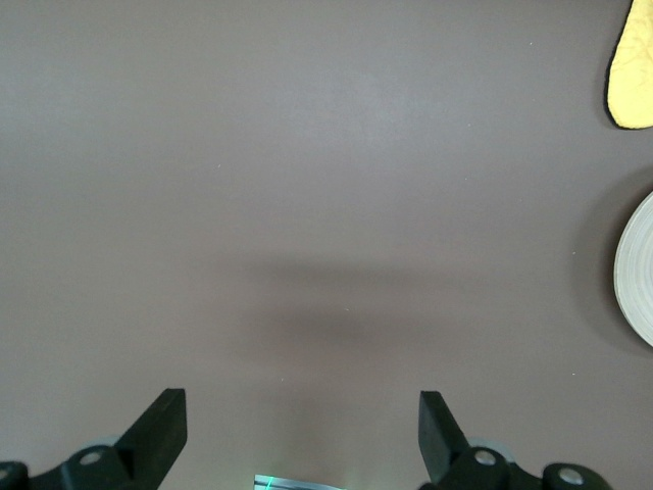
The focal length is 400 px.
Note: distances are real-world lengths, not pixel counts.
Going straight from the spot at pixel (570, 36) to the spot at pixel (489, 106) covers 13cm.
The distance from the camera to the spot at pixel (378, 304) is 62cm.
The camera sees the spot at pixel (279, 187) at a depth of 60cm.
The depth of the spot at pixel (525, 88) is 54cm.
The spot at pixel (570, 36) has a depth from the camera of 52cm.
